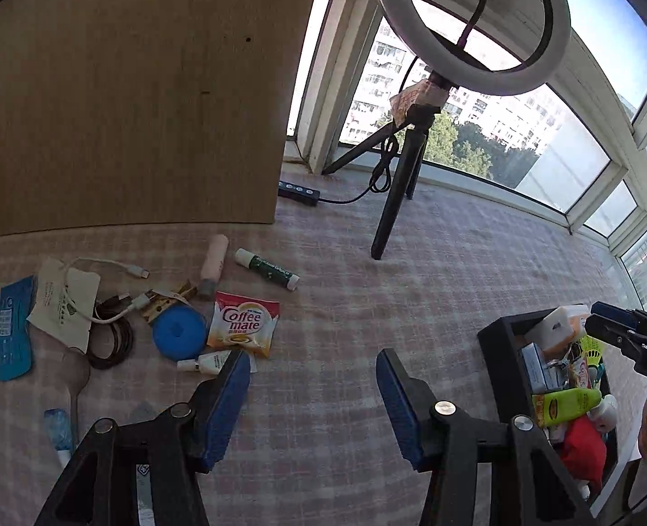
Between the glue stick seen at (267,268) and the blue round tin seen at (179,334), the one more in the foreground is the blue round tin.
Measured in 3D, the distance from the wooden panel seen at (114,109) to the black box seen at (499,341) is 18.3 in.
Taking depth into account, the spot at pixel (303,501) and the black tripod seen at (399,191) are 12.2 in apart.
The Coffee mate sachet seen at (244,330) lies at roughly 9.0 in from the camera.
The distance from the camera to the black tripod seen at (399,191) comes out to 11.4 in.
Of the black box seen at (499,341) and the wooden panel seen at (114,109), the one with the larger depth is the black box.
The spot at pixel (375,307) is at a depth of 11.2 in.
